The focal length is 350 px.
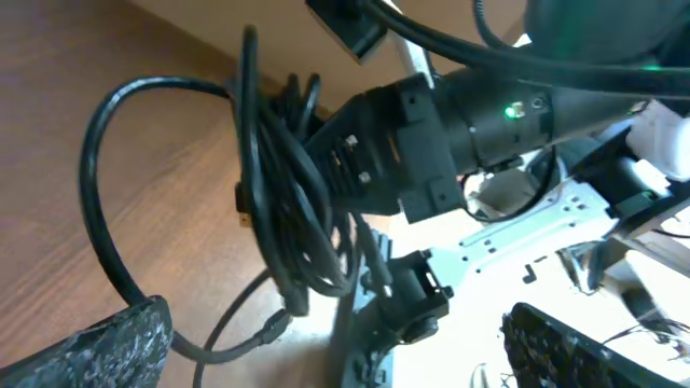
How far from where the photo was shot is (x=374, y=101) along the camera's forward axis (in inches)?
6.87

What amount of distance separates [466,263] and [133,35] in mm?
774

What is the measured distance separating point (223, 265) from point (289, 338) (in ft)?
0.424

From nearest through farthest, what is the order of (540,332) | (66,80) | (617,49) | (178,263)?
1. (540,332)
2. (617,49)
3. (178,263)
4. (66,80)

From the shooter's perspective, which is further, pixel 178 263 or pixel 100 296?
pixel 178 263

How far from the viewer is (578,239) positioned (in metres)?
0.371

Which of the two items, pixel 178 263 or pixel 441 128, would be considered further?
pixel 178 263

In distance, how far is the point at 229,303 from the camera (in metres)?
0.434

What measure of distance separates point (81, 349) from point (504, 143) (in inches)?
7.15

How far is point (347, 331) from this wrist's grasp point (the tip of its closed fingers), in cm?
39.7

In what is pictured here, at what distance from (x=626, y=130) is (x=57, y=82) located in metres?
0.764

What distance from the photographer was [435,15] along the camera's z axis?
718mm

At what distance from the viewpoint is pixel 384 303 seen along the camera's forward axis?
0.398 metres

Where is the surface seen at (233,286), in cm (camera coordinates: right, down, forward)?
(-14.5, 11.8, 45.2)

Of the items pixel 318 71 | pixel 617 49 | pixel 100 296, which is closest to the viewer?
pixel 617 49

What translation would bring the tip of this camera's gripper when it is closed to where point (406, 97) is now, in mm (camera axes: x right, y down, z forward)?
(28, -77, 59)

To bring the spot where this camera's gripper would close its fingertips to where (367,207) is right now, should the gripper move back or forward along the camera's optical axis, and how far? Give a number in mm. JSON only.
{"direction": "forward", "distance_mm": 95}

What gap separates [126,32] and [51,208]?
468 mm

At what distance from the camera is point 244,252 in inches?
19.43

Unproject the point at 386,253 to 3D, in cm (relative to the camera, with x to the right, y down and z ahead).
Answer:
(7.1, 10.3, 61.3)

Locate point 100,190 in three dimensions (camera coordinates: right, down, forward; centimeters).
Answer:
(-31.8, -0.6, 45.1)

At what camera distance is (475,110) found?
0.172m

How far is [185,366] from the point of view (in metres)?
0.365

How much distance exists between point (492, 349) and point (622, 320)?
1719 mm

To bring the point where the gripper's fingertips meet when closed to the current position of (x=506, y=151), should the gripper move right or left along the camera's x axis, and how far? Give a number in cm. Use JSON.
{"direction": "right", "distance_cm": 8.5}

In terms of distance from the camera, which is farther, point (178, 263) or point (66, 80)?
point (66, 80)

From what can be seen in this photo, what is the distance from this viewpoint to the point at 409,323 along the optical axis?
1.253ft
